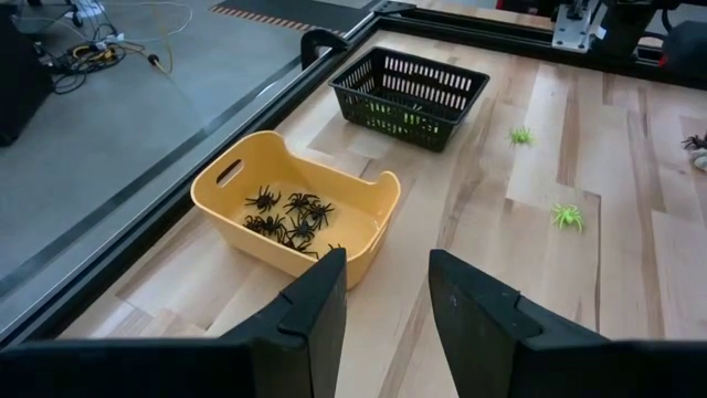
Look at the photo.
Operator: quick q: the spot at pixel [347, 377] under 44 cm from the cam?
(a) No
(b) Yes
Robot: b
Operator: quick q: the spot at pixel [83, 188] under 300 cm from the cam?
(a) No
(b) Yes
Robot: b
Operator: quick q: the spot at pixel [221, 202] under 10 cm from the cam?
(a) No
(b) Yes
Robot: a
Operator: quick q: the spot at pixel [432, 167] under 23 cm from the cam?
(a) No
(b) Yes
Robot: a
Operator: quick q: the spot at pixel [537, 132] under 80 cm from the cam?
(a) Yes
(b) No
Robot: a
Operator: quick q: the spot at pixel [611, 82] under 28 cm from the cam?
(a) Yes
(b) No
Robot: b
